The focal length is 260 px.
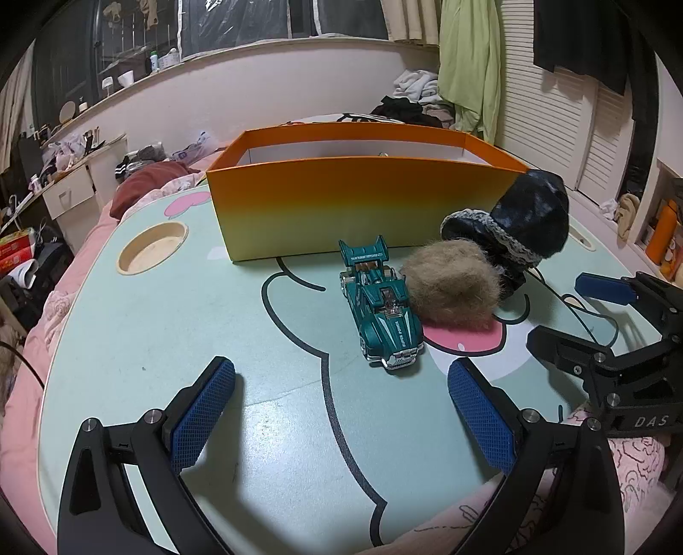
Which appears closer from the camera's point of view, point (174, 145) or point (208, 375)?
point (208, 375)

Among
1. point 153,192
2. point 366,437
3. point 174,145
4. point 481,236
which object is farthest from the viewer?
point 174,145

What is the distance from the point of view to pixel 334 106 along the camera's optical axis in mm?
1169

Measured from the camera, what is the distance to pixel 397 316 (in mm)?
113

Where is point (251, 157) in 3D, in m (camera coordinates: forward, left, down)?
(0.222, 0.086, -0.124)

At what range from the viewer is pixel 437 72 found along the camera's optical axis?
3.409ft

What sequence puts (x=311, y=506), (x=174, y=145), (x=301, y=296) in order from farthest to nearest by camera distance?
(x=174, y=145), (x=301, y=296), (x=311, y=506)

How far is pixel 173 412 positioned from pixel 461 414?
0.375 feet

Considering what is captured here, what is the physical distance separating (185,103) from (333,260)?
1446 mm

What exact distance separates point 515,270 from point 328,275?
11.4cm

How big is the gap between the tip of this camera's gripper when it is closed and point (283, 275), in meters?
0.06

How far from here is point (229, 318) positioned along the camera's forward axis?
138 millimetres

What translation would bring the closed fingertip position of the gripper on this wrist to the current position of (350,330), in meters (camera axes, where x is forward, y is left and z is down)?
(0.003, -0.006, -0.012)

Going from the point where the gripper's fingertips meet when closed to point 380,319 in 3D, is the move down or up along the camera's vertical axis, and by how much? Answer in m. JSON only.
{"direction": "up", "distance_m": 0.020}

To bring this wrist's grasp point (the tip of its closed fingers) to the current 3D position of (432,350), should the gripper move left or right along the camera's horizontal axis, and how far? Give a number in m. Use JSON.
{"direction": "right", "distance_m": 0.047}

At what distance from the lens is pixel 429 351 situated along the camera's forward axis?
12.3cm

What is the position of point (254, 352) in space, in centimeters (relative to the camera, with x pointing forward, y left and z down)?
(12.3, 4.3, 3.3)

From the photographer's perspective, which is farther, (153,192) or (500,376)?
(153,192)

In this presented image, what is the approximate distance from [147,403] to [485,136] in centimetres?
129.6

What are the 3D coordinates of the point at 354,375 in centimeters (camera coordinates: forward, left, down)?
(11.5, -0.7, 4.1)

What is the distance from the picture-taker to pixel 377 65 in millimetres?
1042

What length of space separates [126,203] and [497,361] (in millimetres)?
990

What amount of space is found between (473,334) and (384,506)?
9.8 cm

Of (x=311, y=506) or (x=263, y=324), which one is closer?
(x=311, y=506)

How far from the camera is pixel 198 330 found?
13.1cm

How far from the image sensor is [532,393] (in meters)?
0.10

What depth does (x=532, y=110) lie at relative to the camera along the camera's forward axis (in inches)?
26.41
